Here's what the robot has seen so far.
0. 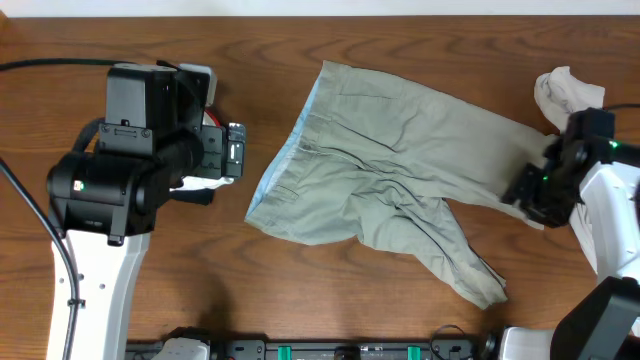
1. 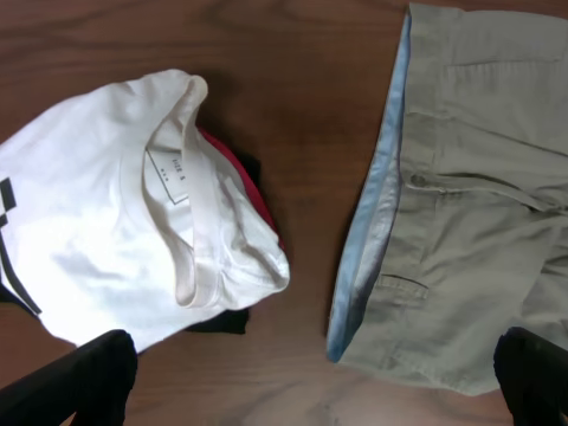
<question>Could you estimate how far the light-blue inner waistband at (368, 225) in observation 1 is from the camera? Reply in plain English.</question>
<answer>Roughly 16.3in from the viewpoint.</answer>
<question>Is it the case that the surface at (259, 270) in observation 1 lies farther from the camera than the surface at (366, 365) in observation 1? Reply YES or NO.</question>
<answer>NO</answer>
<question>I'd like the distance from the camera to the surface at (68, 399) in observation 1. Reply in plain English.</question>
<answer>Estimated at 2.9in.</answer>
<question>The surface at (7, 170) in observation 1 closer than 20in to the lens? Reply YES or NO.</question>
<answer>YES</answer>
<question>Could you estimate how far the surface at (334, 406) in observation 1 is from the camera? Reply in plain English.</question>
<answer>It's about 15.1in away.</answer>
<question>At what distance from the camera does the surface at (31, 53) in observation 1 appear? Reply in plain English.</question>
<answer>Somewhere near 19.6in.</answer>
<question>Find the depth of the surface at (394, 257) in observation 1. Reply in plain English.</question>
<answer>Estimated at 16.0in.</answer>
